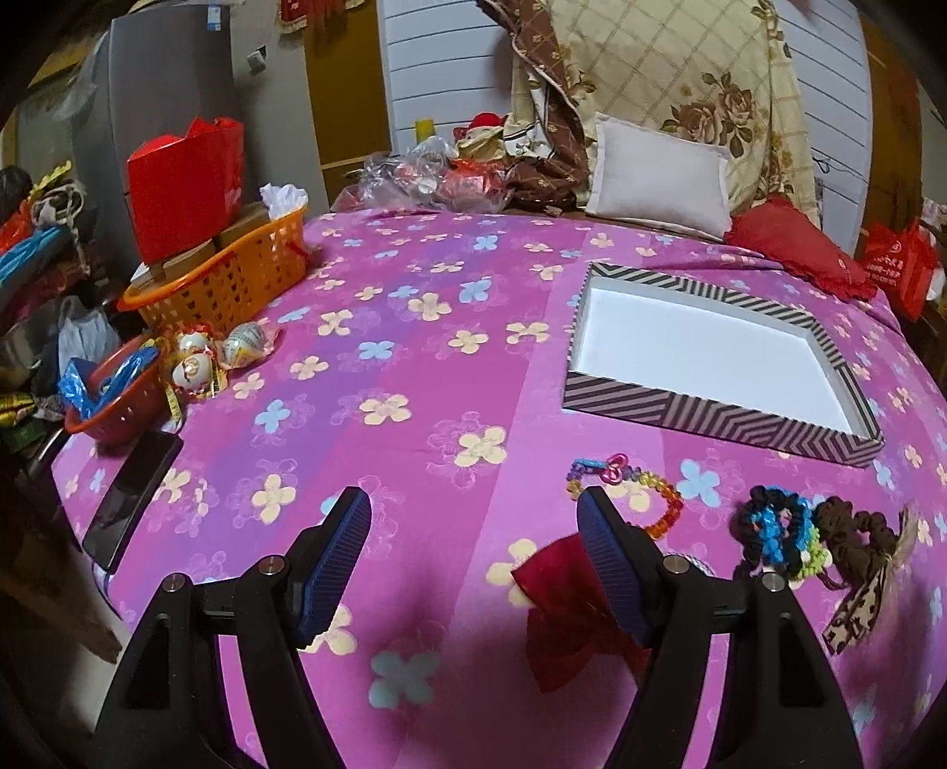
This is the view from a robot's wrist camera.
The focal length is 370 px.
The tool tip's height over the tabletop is 8.7cm.
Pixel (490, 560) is 0.0cm above the tabletop.
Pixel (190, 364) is 3.9cm above the tabletop.
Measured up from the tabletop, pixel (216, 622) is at 12.8cm.
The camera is 20.1cm above the tabletop.
